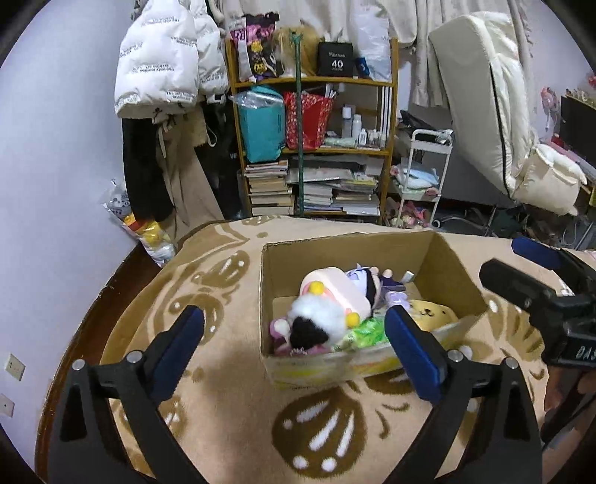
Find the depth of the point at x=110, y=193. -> That's 30.1 inches.
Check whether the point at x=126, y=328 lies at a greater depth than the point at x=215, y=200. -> no
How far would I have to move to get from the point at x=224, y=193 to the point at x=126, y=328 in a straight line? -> About 33.6 inches.
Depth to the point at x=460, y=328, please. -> 7.4 inches or so.
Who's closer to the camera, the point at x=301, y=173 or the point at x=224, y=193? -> The point at x=301, y=173, it seems.
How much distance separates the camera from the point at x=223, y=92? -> 28.9 inches or so.
